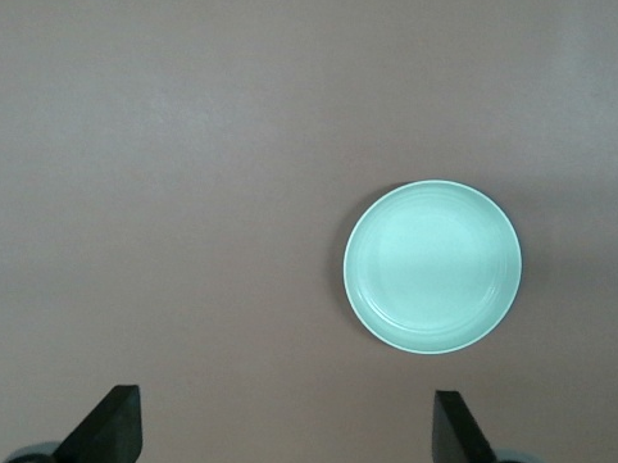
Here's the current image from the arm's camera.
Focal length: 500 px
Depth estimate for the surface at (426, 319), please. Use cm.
Around 58.3 cm

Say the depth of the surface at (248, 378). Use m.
Around 0.608 m

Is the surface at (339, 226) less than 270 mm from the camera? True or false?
False

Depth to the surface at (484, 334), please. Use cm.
Around 56.5 cm

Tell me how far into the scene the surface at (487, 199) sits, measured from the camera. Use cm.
Around 54.3 cm

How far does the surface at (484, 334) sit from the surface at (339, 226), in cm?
Around 20.7 cm

